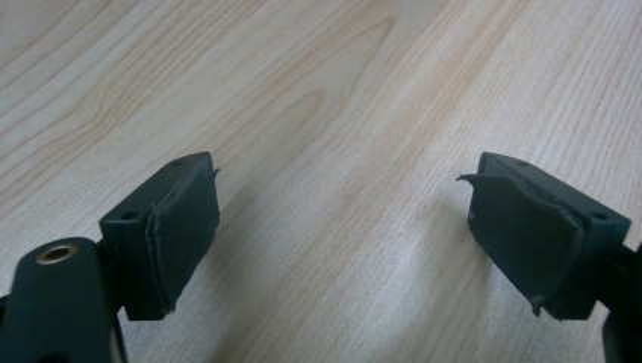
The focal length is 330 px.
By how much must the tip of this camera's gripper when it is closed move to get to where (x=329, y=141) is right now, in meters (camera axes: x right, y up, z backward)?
(-0.007, 0.021, -0.003)

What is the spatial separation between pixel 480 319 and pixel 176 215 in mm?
87

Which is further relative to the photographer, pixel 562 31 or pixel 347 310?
pixel 562 31

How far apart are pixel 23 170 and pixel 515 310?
0.535 ft

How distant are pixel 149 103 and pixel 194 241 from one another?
0.225 ft

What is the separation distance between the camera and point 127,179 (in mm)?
109

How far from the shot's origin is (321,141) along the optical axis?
116 mm

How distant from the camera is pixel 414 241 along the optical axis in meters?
0.103

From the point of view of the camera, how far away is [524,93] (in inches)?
4.95

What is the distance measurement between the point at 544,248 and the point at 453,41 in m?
0.098

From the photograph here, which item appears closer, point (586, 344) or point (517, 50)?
point (586, 344)

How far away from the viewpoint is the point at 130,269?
0.212 ft

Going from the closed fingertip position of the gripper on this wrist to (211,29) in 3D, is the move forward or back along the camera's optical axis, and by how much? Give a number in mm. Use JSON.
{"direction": "forward", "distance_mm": 23}

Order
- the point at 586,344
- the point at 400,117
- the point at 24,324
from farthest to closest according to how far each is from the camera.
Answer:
the point at 400,117 > the point at 586,344 > the point at 24,324

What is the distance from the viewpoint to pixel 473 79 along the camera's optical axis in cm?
12.8

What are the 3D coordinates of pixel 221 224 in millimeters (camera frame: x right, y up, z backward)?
(-31, -14, -104)

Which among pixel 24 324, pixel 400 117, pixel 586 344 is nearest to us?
pixel 24 324

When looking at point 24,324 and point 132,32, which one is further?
point 132,32

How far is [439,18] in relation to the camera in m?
0.141

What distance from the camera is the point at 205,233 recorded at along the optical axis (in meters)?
0.086

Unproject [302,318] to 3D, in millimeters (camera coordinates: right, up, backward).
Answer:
(-5, -39, -93)

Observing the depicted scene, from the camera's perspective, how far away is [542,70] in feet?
0.428

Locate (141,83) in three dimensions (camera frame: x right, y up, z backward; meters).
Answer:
(-0.068, 0.037, -0.124)

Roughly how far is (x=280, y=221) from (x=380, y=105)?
2.24 inches

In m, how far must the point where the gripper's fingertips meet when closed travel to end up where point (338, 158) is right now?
0.015

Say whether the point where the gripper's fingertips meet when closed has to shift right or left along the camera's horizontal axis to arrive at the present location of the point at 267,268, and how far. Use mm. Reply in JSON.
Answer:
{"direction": "left", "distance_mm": 26}
